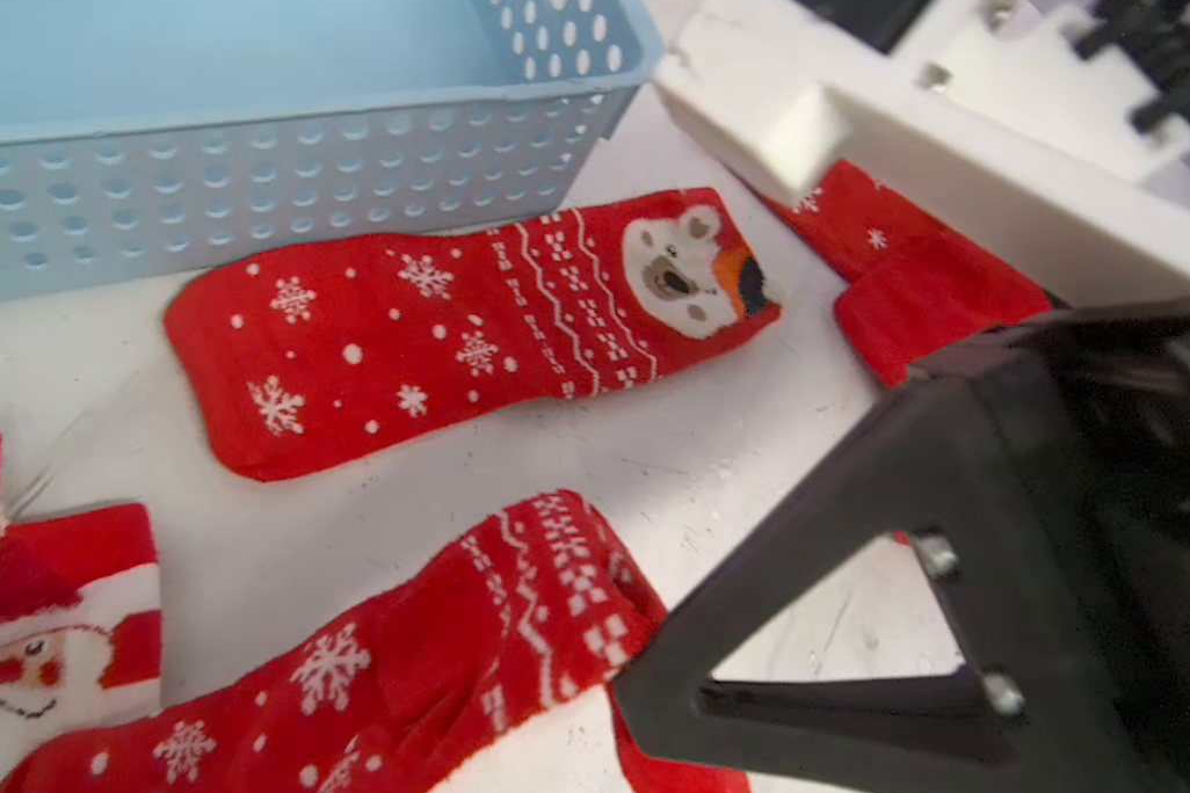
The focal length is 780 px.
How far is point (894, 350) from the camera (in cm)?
35.0
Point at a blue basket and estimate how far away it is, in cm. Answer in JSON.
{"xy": [64, 11], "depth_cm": 32.7}
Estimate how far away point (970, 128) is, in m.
0.109
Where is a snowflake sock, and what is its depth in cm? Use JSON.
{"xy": [357, 344], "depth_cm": 29.3}
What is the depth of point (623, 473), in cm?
30.8
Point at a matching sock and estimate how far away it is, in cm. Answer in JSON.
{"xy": [914, 315], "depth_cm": 36.0}
